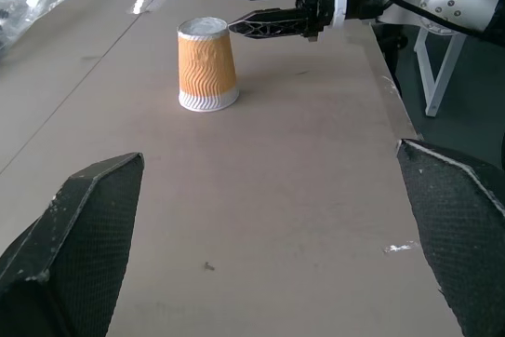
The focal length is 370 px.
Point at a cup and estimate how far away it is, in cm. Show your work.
Position in the image: (207, 70)
Opposite edges: (207, 17), (208, 111)
Size in the image = sqrt((208 - 207)^2 + (111 - 17)^2) = 94 px
Physical size: about 9.9 cm
Distance = focal length * physical size / size in the image = 370 * 9.9 / 94 = 39.0 cm
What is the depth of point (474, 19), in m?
0.328
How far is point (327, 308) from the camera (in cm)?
22.8
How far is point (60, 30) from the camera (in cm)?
58.6
